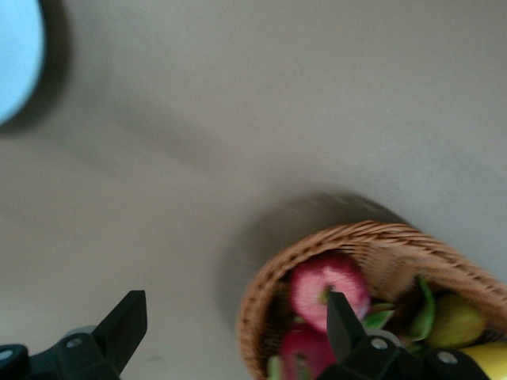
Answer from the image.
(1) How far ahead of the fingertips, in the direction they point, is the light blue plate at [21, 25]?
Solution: 12.7 cm
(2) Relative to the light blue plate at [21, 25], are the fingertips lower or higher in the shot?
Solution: lower
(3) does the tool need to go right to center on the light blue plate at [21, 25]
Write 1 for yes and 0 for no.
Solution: 0
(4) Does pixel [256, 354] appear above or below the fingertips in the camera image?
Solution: below
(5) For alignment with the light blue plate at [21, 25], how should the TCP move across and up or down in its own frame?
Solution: 20.0 cm to the left, then 20.2 cm up
